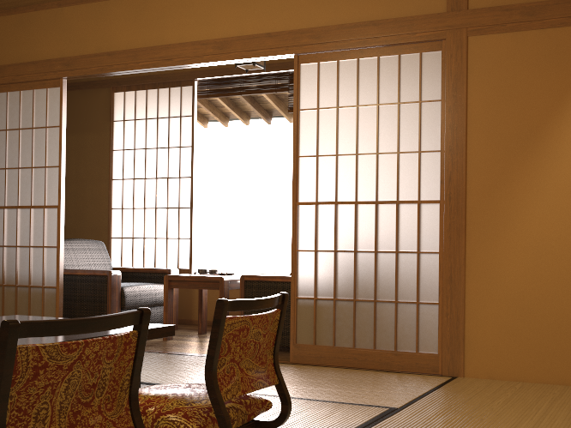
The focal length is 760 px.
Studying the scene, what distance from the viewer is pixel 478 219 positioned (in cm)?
422

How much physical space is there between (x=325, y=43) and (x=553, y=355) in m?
2.29

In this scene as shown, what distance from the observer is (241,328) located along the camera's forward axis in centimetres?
272

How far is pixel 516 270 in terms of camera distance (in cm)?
411

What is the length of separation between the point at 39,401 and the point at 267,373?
114cm

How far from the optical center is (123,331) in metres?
3.29

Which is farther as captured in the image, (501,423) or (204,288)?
(204,288)

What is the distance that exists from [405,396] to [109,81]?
16.7 ft

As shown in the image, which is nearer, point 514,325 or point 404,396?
point 404,396

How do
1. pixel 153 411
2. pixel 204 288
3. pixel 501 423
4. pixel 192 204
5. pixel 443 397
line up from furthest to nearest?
pixel 192 204, pixel 204 288, pixel 443 397, pixel 501 423, pixel 153 411

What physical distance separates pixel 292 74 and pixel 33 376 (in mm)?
5200

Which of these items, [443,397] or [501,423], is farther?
[443,397]

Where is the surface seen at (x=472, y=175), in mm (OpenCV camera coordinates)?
(1061, -219, 4251)

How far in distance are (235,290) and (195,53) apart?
8.15 ft

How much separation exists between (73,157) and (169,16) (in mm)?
3010

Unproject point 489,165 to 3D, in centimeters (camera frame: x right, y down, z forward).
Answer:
(114, -28, 421)

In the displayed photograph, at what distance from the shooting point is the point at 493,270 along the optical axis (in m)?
4.17

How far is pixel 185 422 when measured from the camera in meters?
2.64

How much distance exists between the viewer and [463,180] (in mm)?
4265

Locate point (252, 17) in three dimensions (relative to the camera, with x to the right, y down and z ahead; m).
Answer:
(-0.21, -1.26, 4.97)

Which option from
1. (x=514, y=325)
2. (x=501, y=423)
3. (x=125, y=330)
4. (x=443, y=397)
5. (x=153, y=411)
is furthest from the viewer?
(x=514, y=325)

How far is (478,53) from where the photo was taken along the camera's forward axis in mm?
4265

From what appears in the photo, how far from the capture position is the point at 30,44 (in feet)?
19.2
